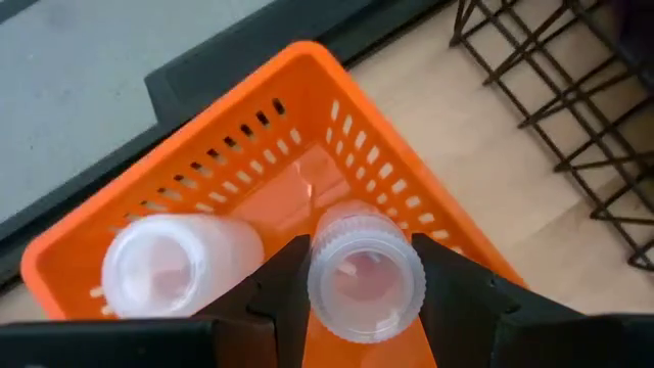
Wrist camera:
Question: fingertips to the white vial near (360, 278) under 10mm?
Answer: Nope.

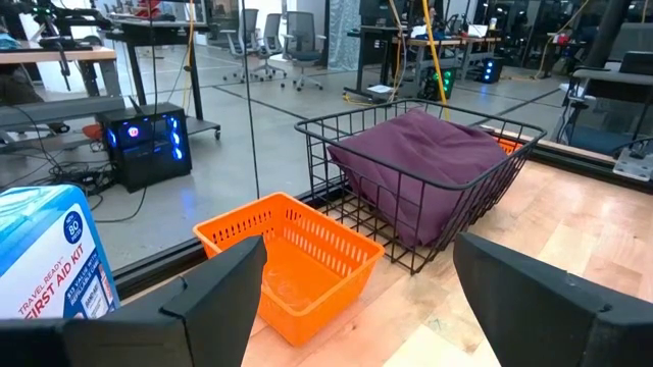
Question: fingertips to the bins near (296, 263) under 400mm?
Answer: Yep.

